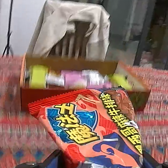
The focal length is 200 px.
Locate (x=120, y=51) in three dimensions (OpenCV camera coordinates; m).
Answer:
(0.506, -0.456, 2.740)

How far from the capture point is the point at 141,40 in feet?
7.48

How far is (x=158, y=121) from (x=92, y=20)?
105.5 cm

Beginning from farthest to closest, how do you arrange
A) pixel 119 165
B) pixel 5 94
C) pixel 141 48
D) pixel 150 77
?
1. pixel 141 48
2. pixel 150 77
3. pixel 5 94
4. pixel 119 165

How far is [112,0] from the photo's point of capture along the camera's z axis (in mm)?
2460

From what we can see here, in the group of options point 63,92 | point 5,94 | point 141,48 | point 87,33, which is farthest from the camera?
point 141,48

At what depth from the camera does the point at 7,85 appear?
0.54m

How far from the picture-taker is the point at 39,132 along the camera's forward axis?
37.9 cm

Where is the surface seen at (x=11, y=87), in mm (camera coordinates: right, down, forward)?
(-202, 6, 530)

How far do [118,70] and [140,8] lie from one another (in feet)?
7.09

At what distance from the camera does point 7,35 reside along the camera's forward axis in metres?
1.79

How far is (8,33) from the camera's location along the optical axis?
177.2cm

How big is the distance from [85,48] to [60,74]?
0.87 meters

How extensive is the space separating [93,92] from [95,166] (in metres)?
0.07

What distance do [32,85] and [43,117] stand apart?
0.32 m

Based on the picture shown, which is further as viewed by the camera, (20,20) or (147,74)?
(20,20)

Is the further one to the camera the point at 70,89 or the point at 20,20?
the point at 20,20

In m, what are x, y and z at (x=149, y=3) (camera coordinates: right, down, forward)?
(0.747, -0.958, 2.116)

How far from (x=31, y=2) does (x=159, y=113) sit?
1.69 meters

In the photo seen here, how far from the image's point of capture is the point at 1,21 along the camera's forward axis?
5.537 feet

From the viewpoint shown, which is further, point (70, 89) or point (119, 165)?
point (70, 89)

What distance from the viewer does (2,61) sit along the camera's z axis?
693 mm

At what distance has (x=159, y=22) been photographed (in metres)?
3.71
